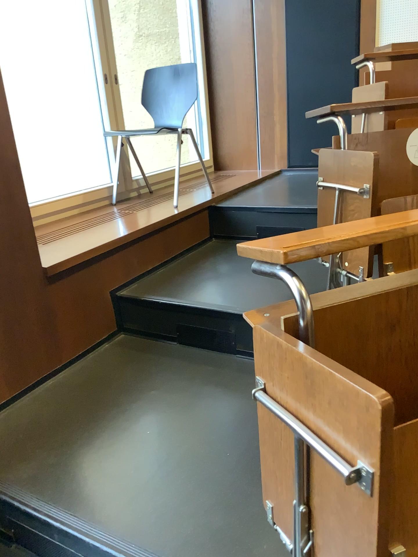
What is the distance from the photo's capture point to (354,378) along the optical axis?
0.60 meters

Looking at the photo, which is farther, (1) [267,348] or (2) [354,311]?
(2) [354,311]

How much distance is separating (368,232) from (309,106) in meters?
3.18

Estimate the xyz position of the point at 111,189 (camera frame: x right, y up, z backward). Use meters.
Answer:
(-0.64, 0.54, -3.04)

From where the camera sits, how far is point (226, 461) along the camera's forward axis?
140 centimetres

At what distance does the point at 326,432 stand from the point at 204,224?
2.43 metres

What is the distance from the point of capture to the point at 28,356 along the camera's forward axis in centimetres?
184

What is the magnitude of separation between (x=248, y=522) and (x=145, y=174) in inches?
108

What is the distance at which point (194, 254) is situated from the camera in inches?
108

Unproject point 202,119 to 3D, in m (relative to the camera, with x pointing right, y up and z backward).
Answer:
(-0.05, 1.37, -4.16)

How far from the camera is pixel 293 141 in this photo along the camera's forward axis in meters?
3.87

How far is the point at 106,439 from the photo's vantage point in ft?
5.02

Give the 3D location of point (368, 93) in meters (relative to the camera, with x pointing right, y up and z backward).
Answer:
(0.90, 1.01, -2.62)

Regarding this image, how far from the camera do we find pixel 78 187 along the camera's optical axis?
2.87 metres

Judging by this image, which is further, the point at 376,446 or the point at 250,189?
the point at 250,189

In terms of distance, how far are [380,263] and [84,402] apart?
3.91ft

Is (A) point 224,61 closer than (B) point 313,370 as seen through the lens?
No

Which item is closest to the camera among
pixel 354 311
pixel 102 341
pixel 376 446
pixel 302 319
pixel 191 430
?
pixel 376 446

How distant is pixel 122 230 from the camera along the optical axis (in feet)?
7.65

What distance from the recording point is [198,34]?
390cm

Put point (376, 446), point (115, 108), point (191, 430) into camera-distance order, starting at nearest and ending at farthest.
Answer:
point (376, 446) < point (191, 430) < point (115, 108)

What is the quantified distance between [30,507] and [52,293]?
2.80 ft

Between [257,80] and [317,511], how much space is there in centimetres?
367
